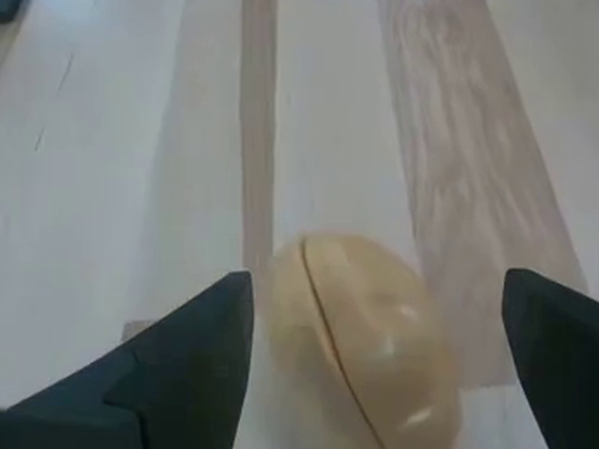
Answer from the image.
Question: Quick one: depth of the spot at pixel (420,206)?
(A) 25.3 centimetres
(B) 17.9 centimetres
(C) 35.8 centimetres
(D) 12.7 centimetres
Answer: B

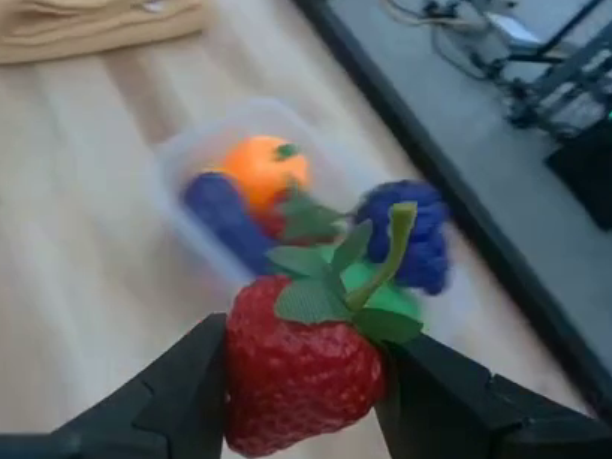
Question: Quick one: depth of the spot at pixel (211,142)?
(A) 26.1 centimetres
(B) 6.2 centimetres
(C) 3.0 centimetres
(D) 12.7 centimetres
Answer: A

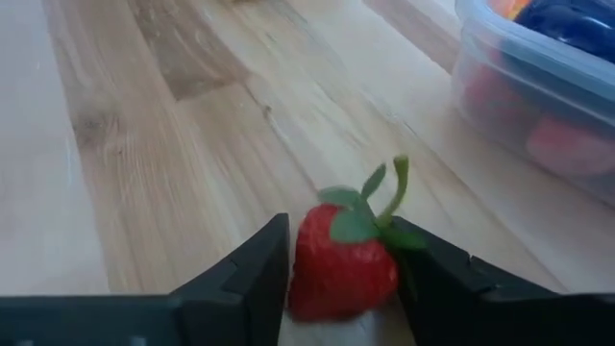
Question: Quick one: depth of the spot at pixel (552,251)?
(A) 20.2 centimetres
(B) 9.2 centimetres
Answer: B

